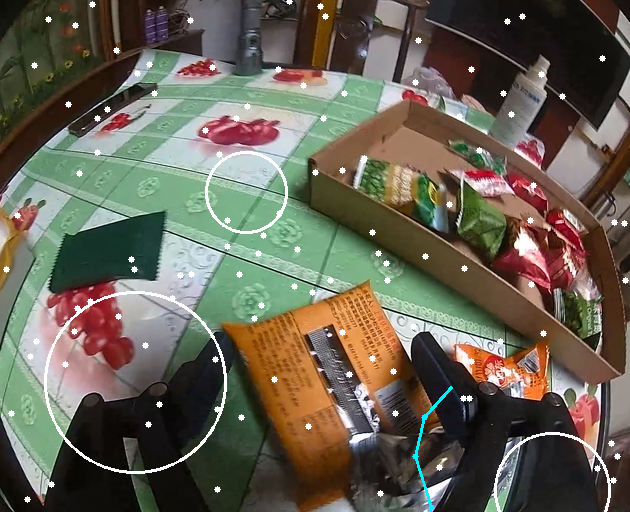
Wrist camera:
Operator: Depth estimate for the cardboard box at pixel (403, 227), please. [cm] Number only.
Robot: 13.9
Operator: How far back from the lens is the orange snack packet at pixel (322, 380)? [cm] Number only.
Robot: 10.0
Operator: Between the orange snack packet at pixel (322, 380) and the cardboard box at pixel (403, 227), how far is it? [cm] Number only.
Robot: 9.1
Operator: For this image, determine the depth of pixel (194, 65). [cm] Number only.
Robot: 35.4
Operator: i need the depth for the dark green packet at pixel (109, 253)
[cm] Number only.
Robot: 13.0
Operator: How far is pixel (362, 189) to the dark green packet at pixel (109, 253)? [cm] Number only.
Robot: 17.6
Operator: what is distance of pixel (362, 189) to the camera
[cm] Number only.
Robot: 17.5
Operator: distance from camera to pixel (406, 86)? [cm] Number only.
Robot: 33.2
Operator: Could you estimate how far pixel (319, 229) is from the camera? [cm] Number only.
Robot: 17.0
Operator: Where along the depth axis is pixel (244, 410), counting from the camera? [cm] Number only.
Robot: 10.4
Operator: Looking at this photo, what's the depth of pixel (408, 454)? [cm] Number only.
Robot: 7.6
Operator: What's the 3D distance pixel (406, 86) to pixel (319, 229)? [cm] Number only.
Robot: 32.8
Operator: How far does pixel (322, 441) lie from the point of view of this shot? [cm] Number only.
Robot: 8.5
